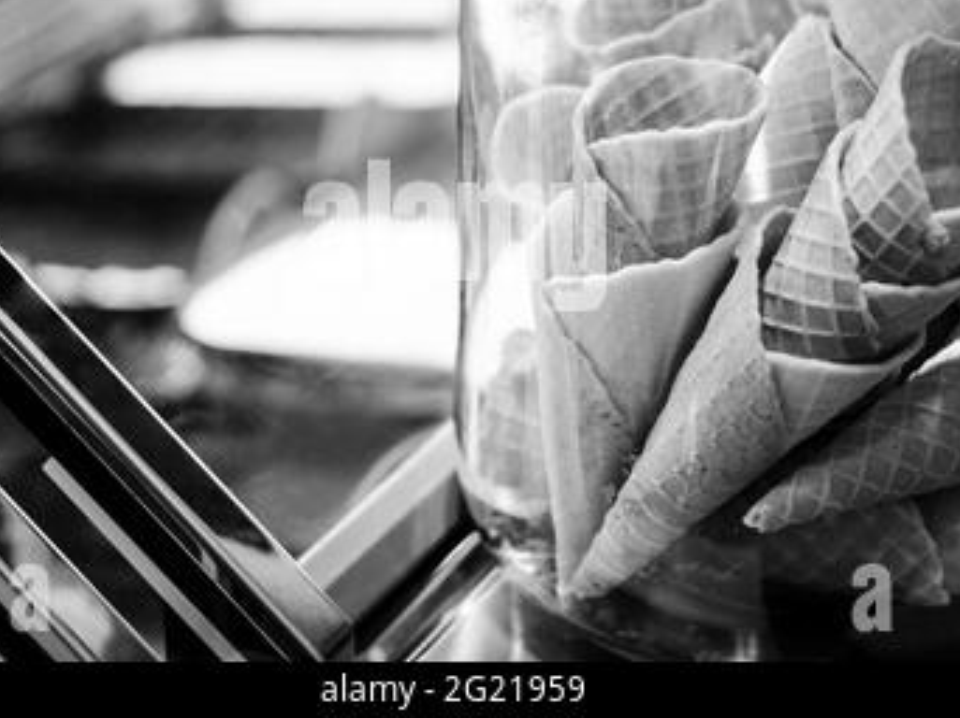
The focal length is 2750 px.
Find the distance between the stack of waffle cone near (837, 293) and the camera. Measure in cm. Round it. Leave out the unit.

90

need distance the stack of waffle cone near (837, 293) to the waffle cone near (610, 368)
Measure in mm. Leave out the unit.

86

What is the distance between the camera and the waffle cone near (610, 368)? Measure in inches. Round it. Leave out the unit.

37

